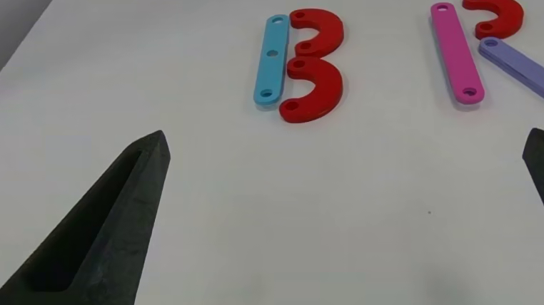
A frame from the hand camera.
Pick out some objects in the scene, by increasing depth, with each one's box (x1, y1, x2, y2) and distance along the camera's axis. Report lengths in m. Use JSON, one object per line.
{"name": "pink plastic strip", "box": [430, 3, 485, 105], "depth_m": 0.307}
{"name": "red curved piece", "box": [279, 56, 343, 123], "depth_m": 0.330}
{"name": "light blue plastic strip", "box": [253, 14, 289, 106], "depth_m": 0.335}
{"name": "red curved piece", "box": [289, 9, 344, 58], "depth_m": 0.384}

